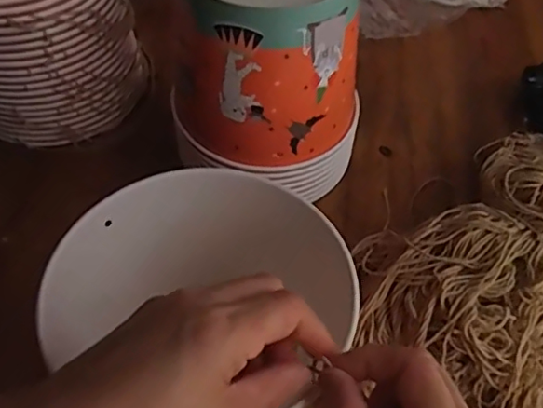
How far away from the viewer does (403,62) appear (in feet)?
2.035

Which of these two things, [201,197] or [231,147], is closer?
[201,197]

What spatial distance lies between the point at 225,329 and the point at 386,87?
431mm

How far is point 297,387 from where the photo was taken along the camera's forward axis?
0.258 meters

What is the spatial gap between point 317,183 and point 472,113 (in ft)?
0.610

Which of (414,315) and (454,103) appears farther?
(454,103)

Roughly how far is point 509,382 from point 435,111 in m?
0.306

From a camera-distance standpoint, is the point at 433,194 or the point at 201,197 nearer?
the point at 201,197

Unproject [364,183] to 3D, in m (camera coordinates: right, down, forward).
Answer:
(0.087, -0.018, 0.517)

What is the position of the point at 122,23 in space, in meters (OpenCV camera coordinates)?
(-0.130, -0.159, 0.511)

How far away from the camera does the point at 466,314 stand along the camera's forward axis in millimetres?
359

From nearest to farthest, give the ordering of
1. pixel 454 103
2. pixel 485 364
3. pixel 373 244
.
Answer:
pixel 485 364
pixel 373 244
pixel 454 103

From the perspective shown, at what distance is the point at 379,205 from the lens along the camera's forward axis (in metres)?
0.502

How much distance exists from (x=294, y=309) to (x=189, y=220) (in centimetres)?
13.3

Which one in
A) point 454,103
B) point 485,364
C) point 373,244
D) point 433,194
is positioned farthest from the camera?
point 454,103

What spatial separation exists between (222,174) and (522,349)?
222 millimetres

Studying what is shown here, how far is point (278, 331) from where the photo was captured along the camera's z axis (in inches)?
9.55

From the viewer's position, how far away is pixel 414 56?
626mm

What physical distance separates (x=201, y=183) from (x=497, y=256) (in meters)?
0.209

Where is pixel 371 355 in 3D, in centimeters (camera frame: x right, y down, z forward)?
(4.7, 7.0, 26.0)

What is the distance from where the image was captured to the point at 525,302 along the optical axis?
37.3cm

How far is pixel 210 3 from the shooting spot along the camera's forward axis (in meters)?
0.377

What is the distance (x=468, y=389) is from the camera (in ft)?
1.214
